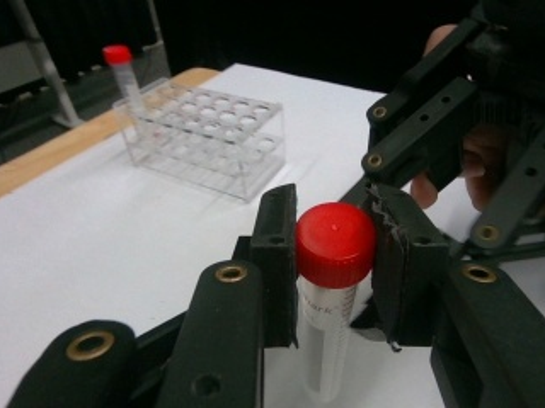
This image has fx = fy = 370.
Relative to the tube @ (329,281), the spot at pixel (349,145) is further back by 34.8 cm.
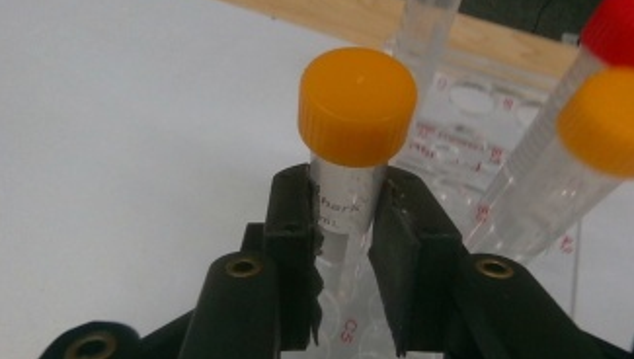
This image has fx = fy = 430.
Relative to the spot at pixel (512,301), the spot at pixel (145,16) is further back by 22.4 cm.
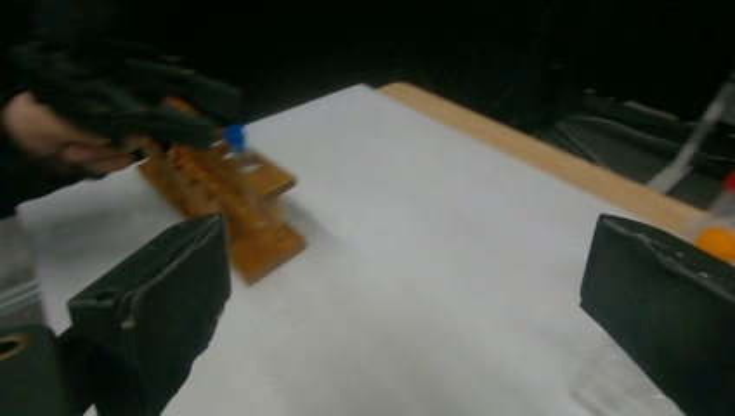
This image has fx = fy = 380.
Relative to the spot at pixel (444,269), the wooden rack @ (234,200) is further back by 5.4 cm.
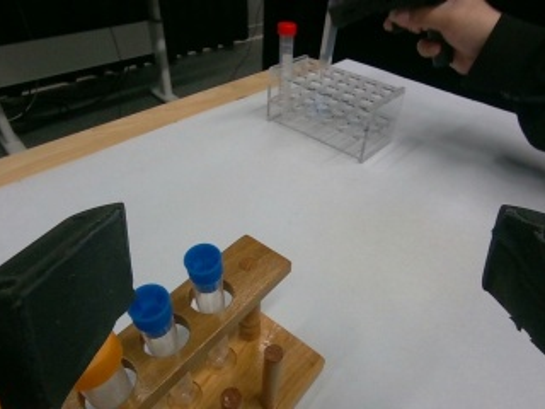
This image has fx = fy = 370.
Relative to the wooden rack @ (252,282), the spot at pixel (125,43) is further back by 150.9 cm.
